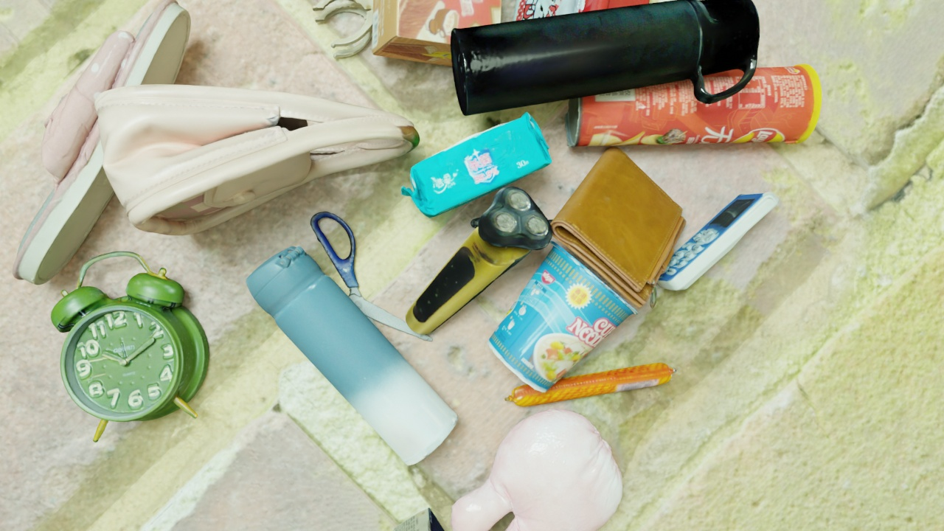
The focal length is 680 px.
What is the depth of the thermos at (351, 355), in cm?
60.1
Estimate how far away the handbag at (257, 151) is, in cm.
55.3
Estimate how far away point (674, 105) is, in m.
0.579
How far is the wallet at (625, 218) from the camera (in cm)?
59.9
